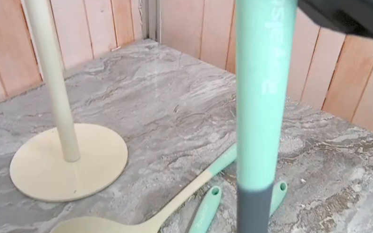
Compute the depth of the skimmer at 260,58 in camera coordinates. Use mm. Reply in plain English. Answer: The depth of the skimmer at 260,58 is 87 mm.
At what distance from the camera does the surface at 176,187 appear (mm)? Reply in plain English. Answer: The camera is separated from the surface at 176,187 by 419 mm.
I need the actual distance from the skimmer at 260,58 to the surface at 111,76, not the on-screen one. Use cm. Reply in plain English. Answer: The distance of the skimmer at 260,58 from the surface at 111,76 is about 55.5 cm.
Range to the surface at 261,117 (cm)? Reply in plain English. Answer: From where the picture was taken, the surface at 261,117 is about 9.3 cm away.
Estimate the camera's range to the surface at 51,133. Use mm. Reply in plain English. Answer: In camera coordinates, the surface at 51,133 has a depth of 481 mm.
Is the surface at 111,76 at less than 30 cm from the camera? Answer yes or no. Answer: no
